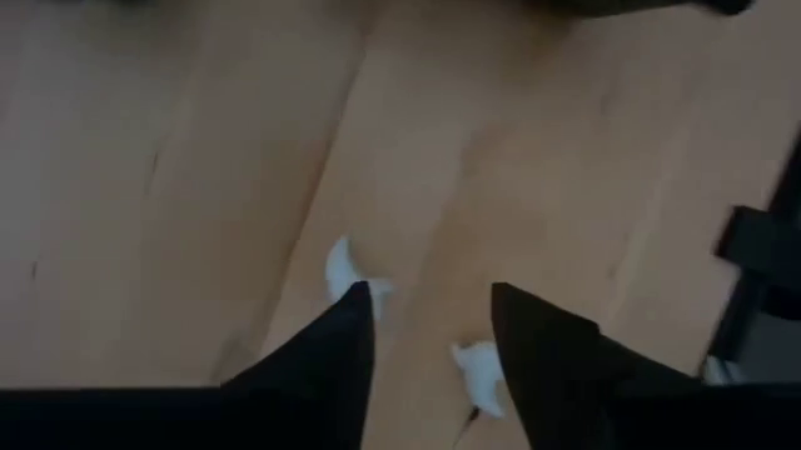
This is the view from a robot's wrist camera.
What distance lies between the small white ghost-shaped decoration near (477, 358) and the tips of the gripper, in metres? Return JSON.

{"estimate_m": 0.07}

